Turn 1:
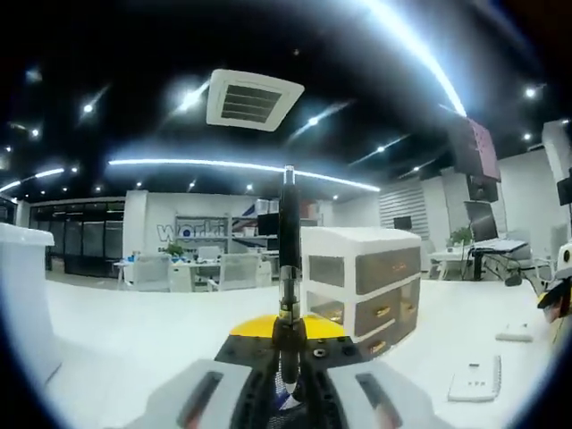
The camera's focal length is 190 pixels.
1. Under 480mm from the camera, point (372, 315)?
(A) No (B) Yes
(B)
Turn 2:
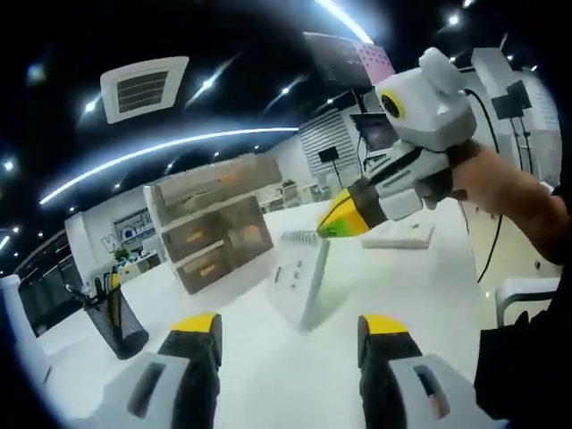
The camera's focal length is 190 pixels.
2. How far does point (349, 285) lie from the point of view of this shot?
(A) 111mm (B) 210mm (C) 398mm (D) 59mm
(B)
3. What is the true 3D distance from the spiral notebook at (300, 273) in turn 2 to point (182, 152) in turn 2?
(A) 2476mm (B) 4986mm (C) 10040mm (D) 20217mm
(B)
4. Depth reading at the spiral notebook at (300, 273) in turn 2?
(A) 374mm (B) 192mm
(B)
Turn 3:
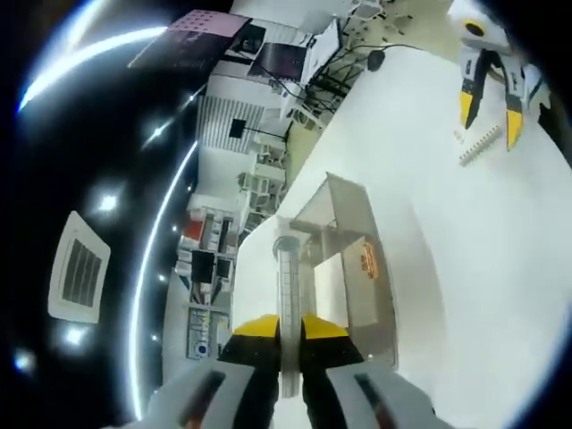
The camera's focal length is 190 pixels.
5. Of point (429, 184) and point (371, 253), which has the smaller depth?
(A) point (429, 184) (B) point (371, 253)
(B)
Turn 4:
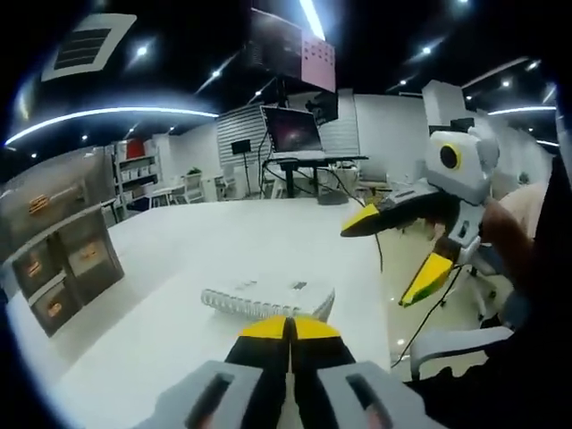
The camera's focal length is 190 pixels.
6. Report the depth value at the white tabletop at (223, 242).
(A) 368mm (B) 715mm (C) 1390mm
(A)
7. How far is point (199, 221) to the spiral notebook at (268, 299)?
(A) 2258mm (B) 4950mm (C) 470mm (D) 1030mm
(C)
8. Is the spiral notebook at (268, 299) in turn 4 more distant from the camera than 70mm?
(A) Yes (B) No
(A)
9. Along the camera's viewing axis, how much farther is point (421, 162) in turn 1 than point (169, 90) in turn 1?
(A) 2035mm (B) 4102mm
(A)
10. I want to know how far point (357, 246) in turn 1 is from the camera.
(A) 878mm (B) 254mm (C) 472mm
(B)
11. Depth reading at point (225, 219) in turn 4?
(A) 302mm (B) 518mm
(B)
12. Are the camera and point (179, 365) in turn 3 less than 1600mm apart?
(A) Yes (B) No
(B)
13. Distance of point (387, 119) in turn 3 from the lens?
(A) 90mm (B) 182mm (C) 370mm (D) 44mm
(C)
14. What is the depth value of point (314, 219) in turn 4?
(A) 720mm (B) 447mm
(B)
